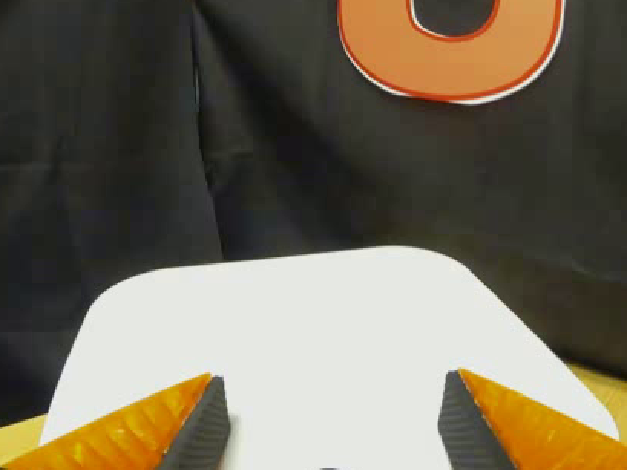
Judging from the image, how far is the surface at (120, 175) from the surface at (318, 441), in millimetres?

680 millimetres

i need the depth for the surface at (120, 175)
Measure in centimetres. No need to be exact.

73 centimetres

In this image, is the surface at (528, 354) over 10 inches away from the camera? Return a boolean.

false

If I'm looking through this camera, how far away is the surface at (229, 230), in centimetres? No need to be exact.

78 centimetres

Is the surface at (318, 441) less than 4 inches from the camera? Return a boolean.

false

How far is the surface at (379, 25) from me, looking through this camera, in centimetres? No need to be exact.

47 centimetres

